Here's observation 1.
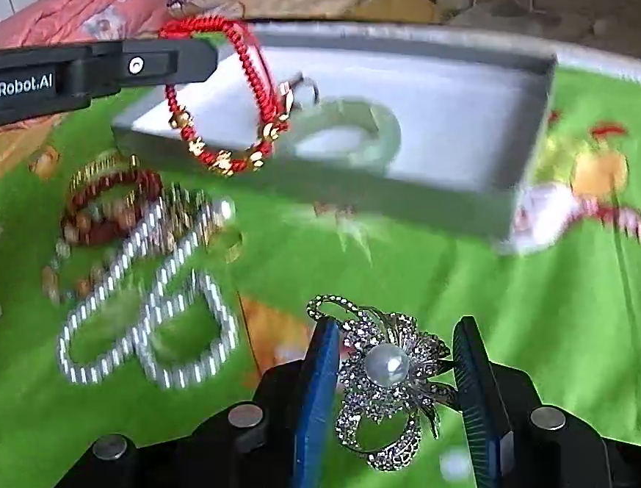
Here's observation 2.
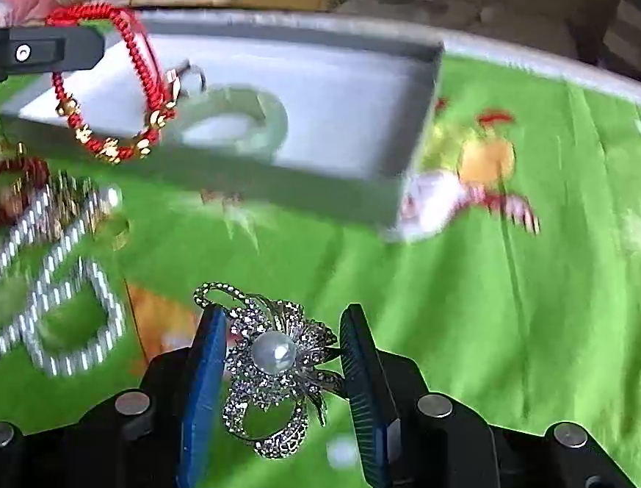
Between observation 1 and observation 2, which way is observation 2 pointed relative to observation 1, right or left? right
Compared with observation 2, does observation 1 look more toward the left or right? left
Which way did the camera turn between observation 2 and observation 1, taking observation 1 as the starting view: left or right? right
